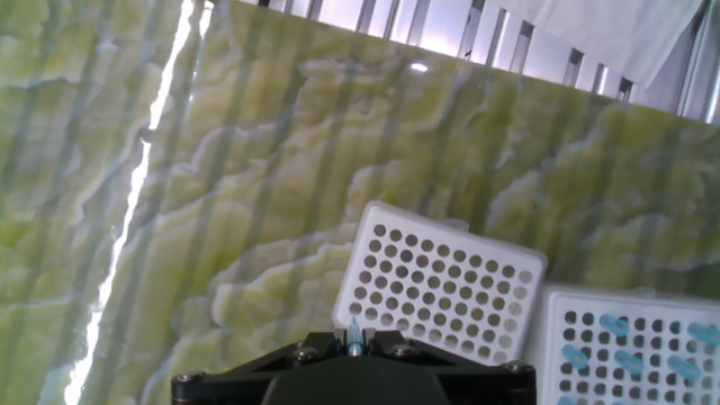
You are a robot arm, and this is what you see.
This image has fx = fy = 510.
Seen from the camera, the spot at <496, 19> lies at a depth of 0.38 meters.
Seen from the camera, the spot at <691, 190> lies at a depth of 0.36 meters.
The spot at <172, 244> lies at roughly 0.39 meters from the camera.
The spot at <339, 169> is at a depth of 0.38 meters.
The depth at the spot at <208, 260> is 0.38 meters.
